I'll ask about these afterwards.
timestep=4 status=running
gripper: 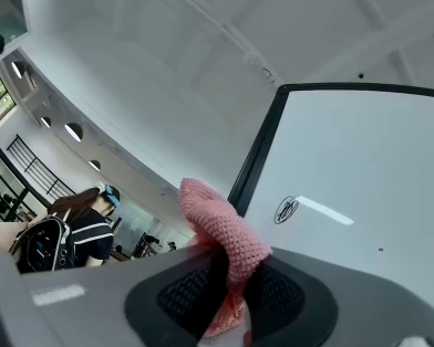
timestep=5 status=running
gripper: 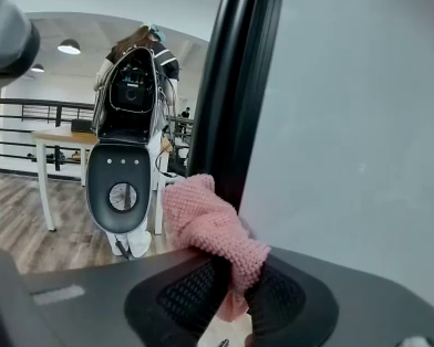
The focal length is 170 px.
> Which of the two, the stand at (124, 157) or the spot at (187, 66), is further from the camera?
the spot at (187, 66)
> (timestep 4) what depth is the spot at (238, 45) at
1250 mm
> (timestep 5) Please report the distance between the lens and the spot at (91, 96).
5644 mm
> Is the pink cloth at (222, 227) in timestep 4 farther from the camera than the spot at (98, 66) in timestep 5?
nope
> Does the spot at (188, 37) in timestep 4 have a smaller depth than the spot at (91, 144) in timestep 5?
nope
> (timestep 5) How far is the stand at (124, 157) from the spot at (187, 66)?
5427 mm
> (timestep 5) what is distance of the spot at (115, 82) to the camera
671 mm
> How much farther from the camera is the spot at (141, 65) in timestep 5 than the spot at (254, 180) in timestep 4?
498 mm
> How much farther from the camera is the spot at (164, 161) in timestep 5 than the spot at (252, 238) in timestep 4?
1042 mm
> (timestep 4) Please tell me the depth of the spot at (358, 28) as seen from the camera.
1042 mm
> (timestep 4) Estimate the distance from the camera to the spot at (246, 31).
1724 mm
